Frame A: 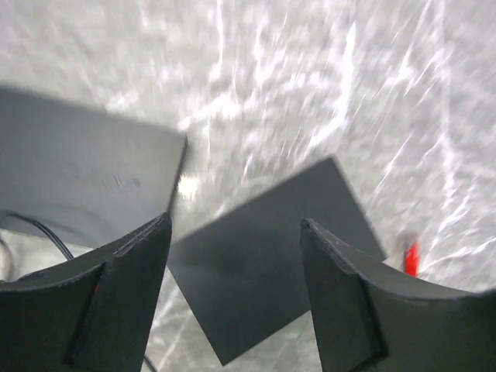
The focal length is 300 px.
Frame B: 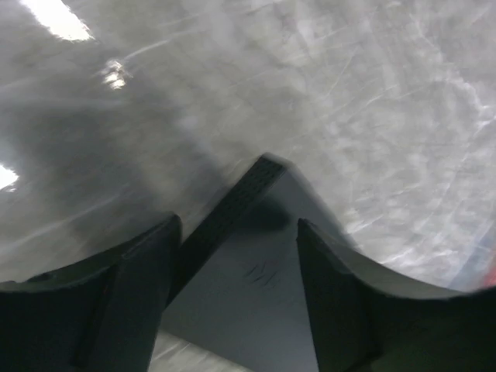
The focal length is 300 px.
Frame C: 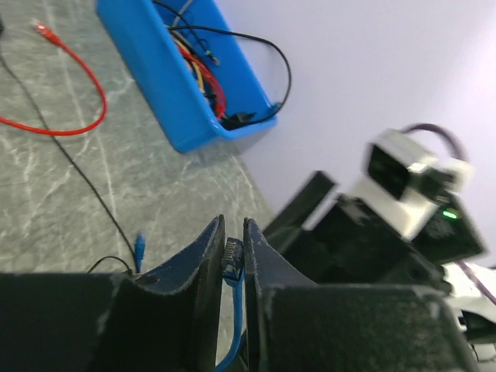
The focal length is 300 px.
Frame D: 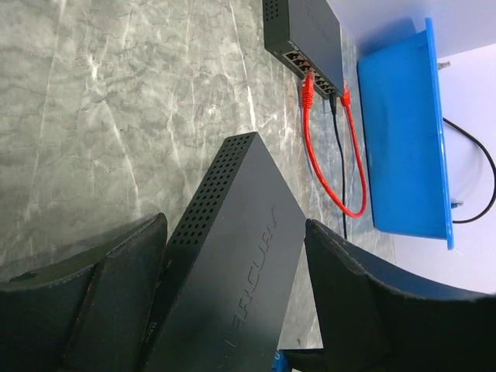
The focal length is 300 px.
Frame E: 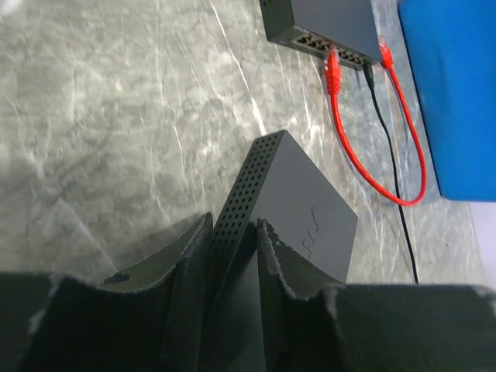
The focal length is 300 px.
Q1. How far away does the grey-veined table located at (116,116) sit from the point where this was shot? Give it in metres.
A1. 0.134 metres

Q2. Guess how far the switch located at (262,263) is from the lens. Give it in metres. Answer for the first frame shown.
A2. 0.233 metres

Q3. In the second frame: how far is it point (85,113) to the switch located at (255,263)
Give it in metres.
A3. 0.101 metres

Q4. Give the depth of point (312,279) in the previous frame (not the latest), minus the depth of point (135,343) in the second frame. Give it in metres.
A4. 0.035 metres

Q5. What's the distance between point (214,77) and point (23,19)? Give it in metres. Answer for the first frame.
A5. 0.160 metres

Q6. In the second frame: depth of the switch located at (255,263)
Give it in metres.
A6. 0.153 metres

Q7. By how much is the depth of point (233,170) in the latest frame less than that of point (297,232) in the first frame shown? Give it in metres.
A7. 0.060 metres

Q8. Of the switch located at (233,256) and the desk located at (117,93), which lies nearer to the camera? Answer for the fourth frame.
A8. the desk

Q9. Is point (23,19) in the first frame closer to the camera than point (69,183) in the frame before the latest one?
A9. no

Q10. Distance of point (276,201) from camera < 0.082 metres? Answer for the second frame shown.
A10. no

